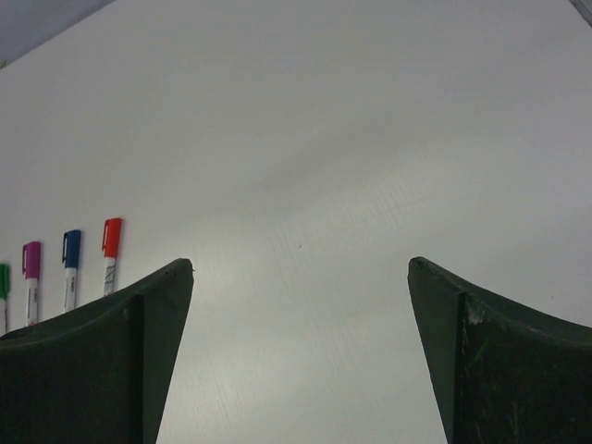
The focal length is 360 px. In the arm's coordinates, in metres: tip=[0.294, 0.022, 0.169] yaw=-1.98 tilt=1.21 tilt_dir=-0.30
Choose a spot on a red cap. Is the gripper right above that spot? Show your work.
Red cap: pixel (112, 230)
Spot straight below the gripper: (356, 301)
Error right in the picture ≈ -0.242 m
Error up in the picture ≈ 0.075 m
Picture right, in the arm's axes = (cos(yaw), sin(yaw)) = (cos(-1.98), sin(-1.98)) = (-0.398, -0.917)
Picture up, in the arm's axes = (-sin(yaw), cos(yaw)) = (0.917, -0.398)
Move = error right × picture right + error up × picture up = -0.242 × (-0.398, -0.917) + 0.075 × (0.917, -0.398) = (0.165, 0.192) m
Target = tip + move = (0.294, 0.022) + (0.165, 0.192) = (0.459, 0.214) m
Distance to move = √(0.165² + 0.192²) = 0.253 m
Lined up (within 0.02 m)? 0.253 ≥ 0.02, so no
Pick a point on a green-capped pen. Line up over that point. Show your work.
Green-capped pen: pixel (5, 268)
Spot straight below the gripper: (356, 301)
Error right in the picture ≈ -0.386 m
Error up in the picture ≈ 0.045 m
Picture right, in the arm's axes = (cos(yaw), sin(yaw)) = (cos(-1.98), sin(-1.98)) = (-0.398, -0.917)
Picture up, in the arm's axes = (-sin(yaw), cos(yaw)) = (0.917, -0.398)
Move = error right × picture right + error up × picture up = -0.386 × (-0.398, -0.917) + 0.045 × (0.917, -0.398) = (0.195, 0.336) m
Target = tip + move = (0.294, 0.022) + (0.195, 0.336) = (0.489, 0.358) m
Distance to move = √(0.195² + 0.336²) = 0.388 m
Lined up before the move (within 0.02 m)? 0.388 ≥ 0.02, so no
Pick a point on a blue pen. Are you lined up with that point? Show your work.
Blue pen: pixel (70, 247)
Spot straight below the gripper: (356, 301)
Error right in the picture ≈ -0.291 m
Error up in the picture ≈ 0.061 m
Picture right, in the arm's axes = (cos(yaw), sin(yaw)) = (cos(-1.98), sin(-1.98)) = (-0.398, -0.917)
Picture up, in the arm's axes = (-sin(yaw), cos(yaw)) = (0.917, -0.398)
Move = error right × picture right + error up × picture up = -0.291 × (-0.398, -0.917) + 0.061 × (0.917, -0.398) = (0.172, 0.243) m
Target = tip + move = (0.294, 0.022) + (0.172, 0.243) = (0.466, 0.265) m
Distance to move = √(0.172² + 0.243²) = 0.298 m
Lined up (within 0.02 m)? 0.298 ≥ 0.02, so no
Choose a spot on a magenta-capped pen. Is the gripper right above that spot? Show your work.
Magenta-capped pen: pixel (31, 250)
Spot straight below the gripper: (356, 301)
Error right in the picture ≈ -0.344 m
Error up in the picture ≈ 0.061 m
Picture right, in the arm's axes = (cos(yaw), sin(yaw)) = (cos(-1.98), sin(-1.98)) = (-0.398, -0.917)
Picture up, in the arm's axes = (-sin(yaw), cos(yaw)) = (0.917, -0.398)
Move = error right × picture right + error up × picture up = -0.344 × (-0.398, -0.917) + 0.061 × (0.917, -0.398) = (0.193, 0.291) m
Target = tip + move = (0.294, 0.022) + (0.193, 0.291) = (0.487, 0.313) m
Distance to move = √(0.193² + 0.291²) = 0.349 m
Lined up (within 0.02 m)? 0.349 ≥ 0.02, so no
